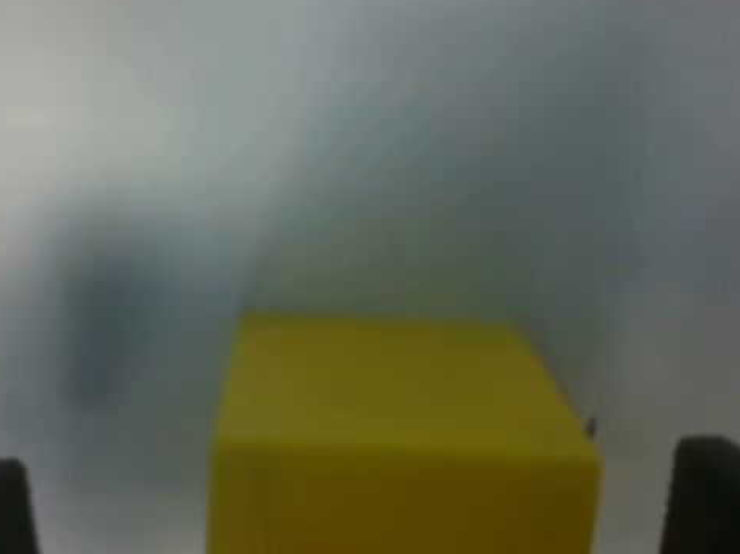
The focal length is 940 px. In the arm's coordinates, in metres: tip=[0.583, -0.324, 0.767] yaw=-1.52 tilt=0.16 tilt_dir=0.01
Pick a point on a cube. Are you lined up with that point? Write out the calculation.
Cube: pixel (400, 481)
Going straight down, the gripper lands at: (339, 503)
Error right in the image: about 0.005 m
Error up in the image: about 0.015 m
Image right, in the arm's axes = (cos(yaw), sin(yaw)) = (cos(-1.52), sin(-1.52)) = (0.051, -0.999)
Image up, in the arm's axes = (-sin(yaw), cos(yaw)) = (0.999, 0.051)
Move = error right * image right + error up * image up = 0.005 * (0.051, -0.999) + 0.015 * (0.999, 0.051) = (0.015, -0.004) m
New position = tip + move = (0.583, -0.324) + (0.015, -0.004) = (0.598, -0.328) m
Distance to move = sqrt(0.015^2 + (-0.004)^2) = 0.016 m
Lined up (within 0.02 m)? 0.016 < 0.02, so yes
